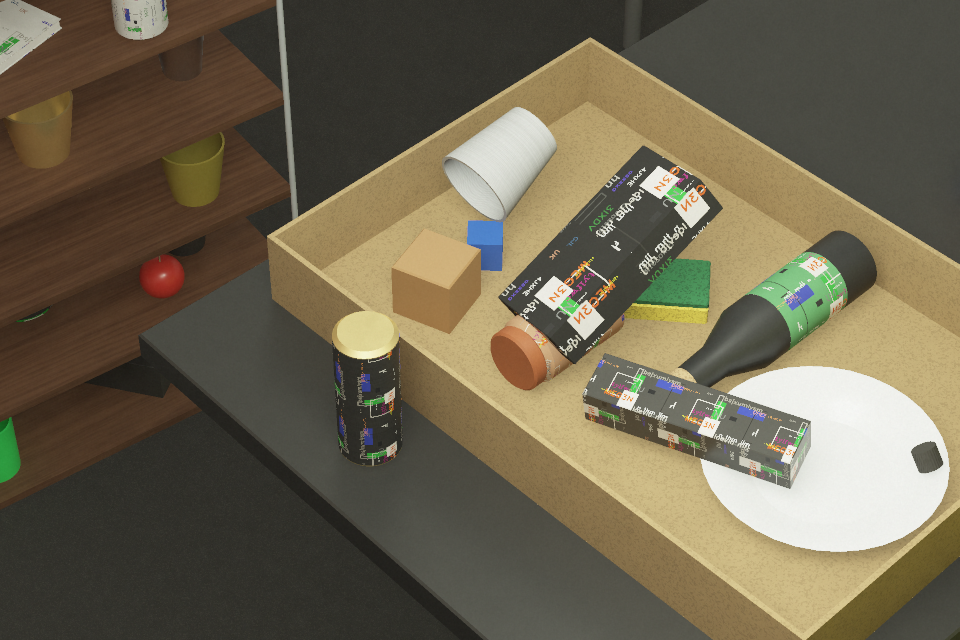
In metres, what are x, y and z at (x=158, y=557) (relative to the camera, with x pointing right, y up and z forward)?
(-0.414, -0.306, 2.918)

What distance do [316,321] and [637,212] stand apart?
296 mm

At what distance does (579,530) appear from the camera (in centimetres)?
180.0

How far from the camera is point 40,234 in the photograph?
2.881 m

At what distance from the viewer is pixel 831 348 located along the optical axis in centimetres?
195.0

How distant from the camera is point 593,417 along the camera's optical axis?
6.090 feet

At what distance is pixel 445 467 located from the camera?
1.856 m

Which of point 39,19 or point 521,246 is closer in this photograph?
point 521,246

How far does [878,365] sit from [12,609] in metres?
1.349

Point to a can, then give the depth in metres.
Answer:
(367, 388), 1.786 metres

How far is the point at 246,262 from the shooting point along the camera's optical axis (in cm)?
306.9

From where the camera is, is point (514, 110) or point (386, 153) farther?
point (386, 153)

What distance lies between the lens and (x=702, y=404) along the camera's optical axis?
5.955ft

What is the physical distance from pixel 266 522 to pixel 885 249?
1.216 m

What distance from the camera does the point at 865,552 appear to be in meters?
1.790

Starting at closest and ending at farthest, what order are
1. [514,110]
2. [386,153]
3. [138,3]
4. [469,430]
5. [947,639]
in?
[947,639] < [469,430] < [514,110] < [138,3] < [386,153]

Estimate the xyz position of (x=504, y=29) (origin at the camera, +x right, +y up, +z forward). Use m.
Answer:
(0.040, 0.475, 3.707)

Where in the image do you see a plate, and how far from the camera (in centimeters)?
(841, 465), 185.0 centimeters

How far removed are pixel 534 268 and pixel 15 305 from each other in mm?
1072
